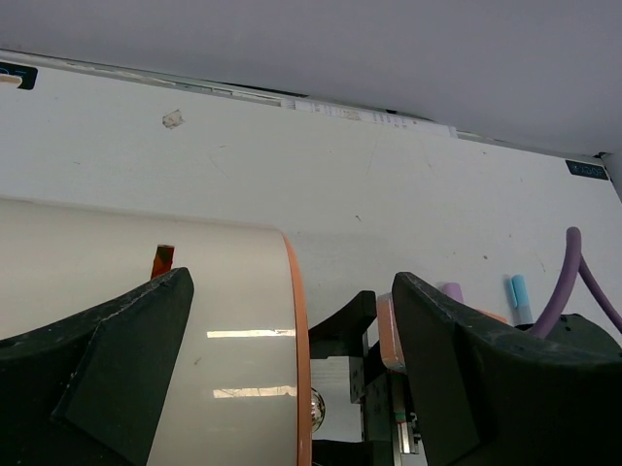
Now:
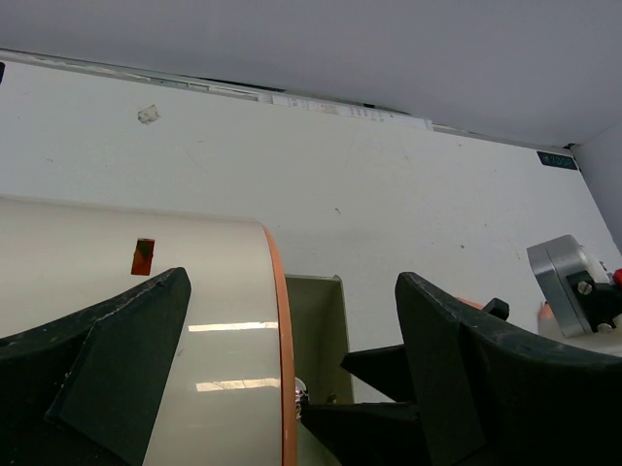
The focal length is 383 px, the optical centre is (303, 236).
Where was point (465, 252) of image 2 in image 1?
[488, 263]
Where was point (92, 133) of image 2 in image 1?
[118, 137]
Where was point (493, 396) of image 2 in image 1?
on the gripper
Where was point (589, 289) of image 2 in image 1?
moved
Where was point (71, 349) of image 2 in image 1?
on the gripper
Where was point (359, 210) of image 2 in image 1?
[380, 217]
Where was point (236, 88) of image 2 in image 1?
[259, 94]
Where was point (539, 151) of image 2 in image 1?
[568, 160]
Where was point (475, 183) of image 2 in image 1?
[500, 193]
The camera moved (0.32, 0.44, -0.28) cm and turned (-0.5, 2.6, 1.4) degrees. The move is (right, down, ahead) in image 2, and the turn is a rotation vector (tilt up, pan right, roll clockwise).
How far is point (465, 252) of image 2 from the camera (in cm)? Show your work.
Same point in image 1: (488, 263)
Lens distortion: small
With the camera's turn undone = (488, 263) rotated by (0.5, -2.6, -1.4) degrees = (467, 255)
Disparity in y = 255 - 252 = 3 px, too small to triangulate
Depth ≈ 56.3 cm
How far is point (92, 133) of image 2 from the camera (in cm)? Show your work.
Same point in image 1: (118, 137)
Lens distortion: small
With the camera's turn undone = (118, 137) rotated by (0.5, -2.6, -1.4) degrees = (93, 136)
Disparity in y = 136 - 133 = 3 px, too small to triangulate
Depth ≈ 42.8 cm
